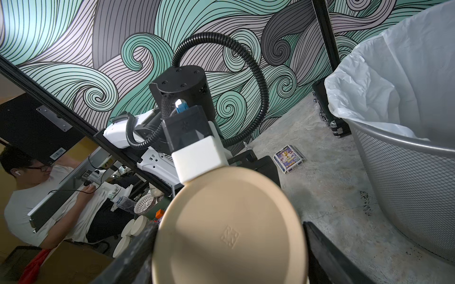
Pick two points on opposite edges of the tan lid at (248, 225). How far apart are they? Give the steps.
Actual size ≈ 7.3 cm
Opposite edges: (160, 225), (301, 225)
Apparent size = 301 - 160 = 141 px
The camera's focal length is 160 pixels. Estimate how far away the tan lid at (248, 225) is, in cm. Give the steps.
Distance = focal length · actual size / apparent size = 160 · 7.3 / 141 = 8.3 cm
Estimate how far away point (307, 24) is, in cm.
71.2
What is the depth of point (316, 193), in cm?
44.0
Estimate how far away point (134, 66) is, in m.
0.595
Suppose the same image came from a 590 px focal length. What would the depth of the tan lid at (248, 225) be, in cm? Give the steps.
Distance = focal length · actual size / apparent size = 590 · 7.3 / 141 = 30.5 cm
